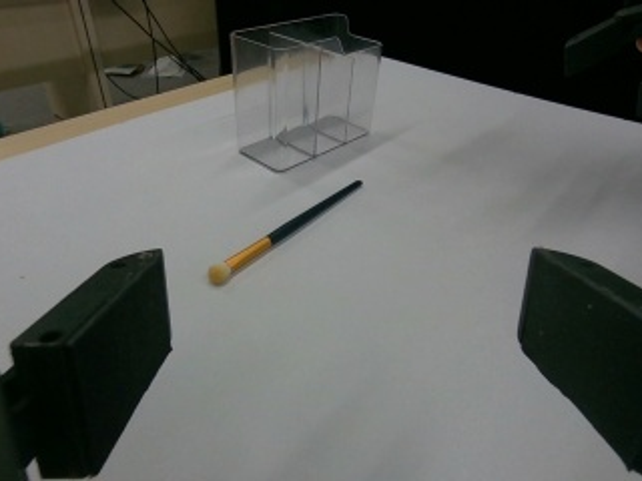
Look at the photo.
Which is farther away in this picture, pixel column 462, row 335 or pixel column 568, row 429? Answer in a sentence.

Pixel column 462, row 335 is the more distant one.

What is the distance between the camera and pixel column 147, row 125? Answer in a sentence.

Its depth is about 42.8 cm.

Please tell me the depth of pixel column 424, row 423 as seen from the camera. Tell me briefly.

About 19.7 cm from the camera.

